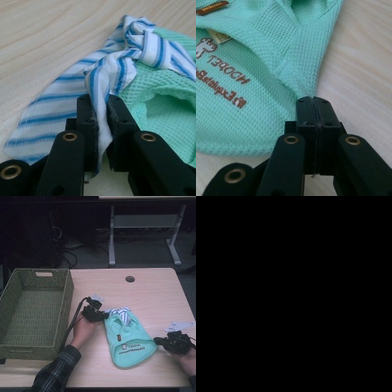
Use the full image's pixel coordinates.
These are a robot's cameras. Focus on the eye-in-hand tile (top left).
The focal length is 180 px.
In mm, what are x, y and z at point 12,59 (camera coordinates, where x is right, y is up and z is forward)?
(-67, 30, 133)

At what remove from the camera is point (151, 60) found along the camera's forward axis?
0.387 feet

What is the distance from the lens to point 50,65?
140mm

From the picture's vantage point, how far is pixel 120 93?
11.2 centimetres

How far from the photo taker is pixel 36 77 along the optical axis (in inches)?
5.18

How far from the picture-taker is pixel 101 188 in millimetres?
111

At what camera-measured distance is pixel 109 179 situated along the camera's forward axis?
11.5cm

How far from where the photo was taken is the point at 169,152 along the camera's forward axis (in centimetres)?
6.5

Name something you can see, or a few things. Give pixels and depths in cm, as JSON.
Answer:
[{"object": "blue-and-white striped collar", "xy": [122, 61], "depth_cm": 11.5}]

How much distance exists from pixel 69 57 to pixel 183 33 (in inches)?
5.34

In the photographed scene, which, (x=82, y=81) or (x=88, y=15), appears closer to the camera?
(x=82, y=81)

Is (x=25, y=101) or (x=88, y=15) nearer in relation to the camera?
(x=25, y=101)

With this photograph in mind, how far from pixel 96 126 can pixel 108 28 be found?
0.124 meters

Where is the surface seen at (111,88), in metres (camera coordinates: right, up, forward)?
(0.008, 0.006, 0.113)

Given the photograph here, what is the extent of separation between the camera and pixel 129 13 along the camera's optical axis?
195 millimetres

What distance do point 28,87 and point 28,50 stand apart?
3.4 centimetres

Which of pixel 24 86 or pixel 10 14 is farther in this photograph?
pixel 10 14

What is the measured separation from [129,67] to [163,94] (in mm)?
29
